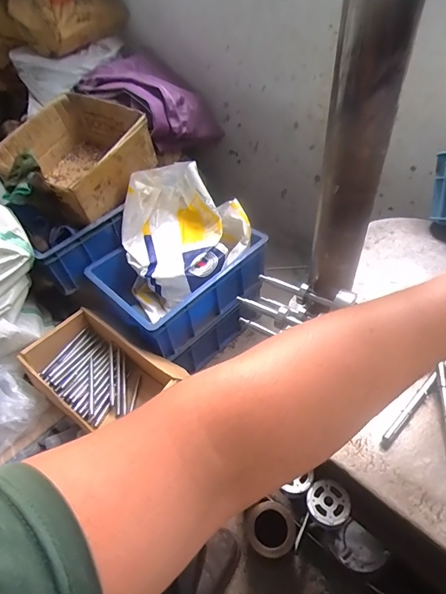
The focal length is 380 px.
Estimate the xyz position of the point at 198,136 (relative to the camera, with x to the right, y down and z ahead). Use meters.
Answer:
(-0.078, -0.511, 1.211)

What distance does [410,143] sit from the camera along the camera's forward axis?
96.1cm

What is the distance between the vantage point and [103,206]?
953mm

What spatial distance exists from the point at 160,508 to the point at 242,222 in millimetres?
828

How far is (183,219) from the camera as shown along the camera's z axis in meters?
1.065

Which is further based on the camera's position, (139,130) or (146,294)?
(146,294)

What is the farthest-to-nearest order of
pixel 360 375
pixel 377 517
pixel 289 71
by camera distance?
pixel 289 71, pixel 377 517, pixel 360 375

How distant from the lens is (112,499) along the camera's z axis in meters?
0.191

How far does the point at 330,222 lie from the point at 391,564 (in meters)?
0.648

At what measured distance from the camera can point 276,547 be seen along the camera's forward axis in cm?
66.7

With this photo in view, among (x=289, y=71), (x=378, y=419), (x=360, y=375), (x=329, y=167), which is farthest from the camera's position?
(x=289, y=71)

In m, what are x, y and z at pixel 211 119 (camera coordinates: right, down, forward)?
(-0.038, -0.577, 1.237)

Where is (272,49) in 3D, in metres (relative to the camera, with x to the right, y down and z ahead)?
(0.128, -0.647, 0.993)

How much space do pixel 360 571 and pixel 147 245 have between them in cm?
85.2

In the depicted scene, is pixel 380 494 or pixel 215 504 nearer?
pixel 215 504

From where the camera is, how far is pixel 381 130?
0.365m

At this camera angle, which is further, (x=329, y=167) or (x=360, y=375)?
(x=329, y=167)

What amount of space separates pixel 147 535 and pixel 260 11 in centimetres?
111.3

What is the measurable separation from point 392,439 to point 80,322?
2.577 ft

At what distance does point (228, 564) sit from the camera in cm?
74.5

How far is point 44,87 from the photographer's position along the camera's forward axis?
126.7 centimetres

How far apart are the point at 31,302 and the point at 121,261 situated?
267mm

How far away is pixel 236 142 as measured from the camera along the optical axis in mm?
1281
